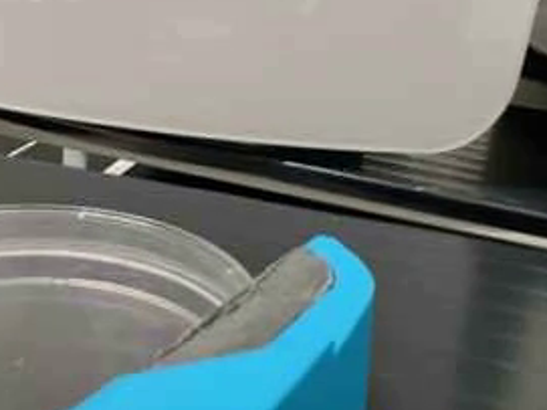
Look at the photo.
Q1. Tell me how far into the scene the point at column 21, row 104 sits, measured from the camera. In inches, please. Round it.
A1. about 13 inches

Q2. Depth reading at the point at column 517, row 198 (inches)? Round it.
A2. about 13 inches

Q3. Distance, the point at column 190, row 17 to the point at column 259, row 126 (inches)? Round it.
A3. about 2 inches

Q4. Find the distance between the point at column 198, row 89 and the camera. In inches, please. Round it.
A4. about 13 inches

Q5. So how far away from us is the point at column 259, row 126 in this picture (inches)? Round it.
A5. about 13 inches

